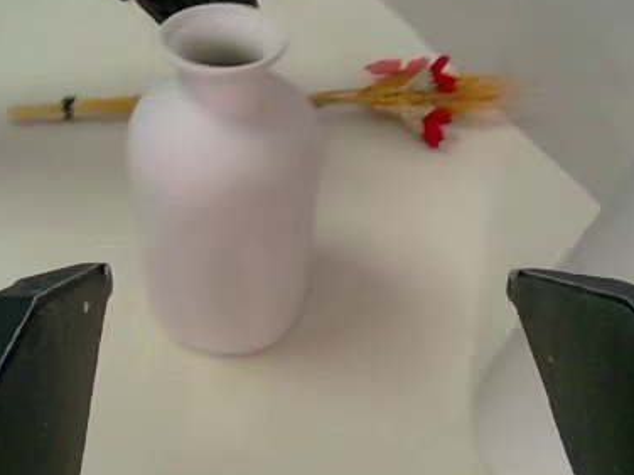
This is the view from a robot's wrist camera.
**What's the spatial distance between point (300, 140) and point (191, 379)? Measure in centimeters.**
It comes to 11.9 cm.

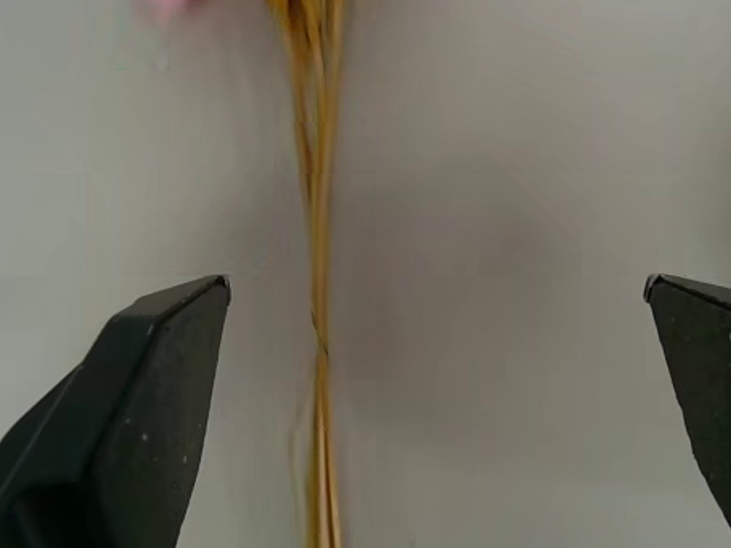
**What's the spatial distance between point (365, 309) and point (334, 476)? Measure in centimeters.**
It comes to 4.1 cm.

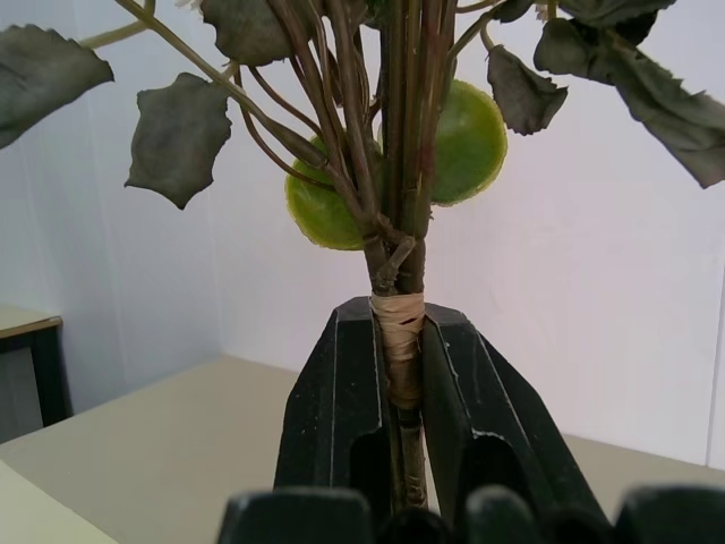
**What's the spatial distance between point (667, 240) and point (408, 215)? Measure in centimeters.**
It comes to 48.7 cm.

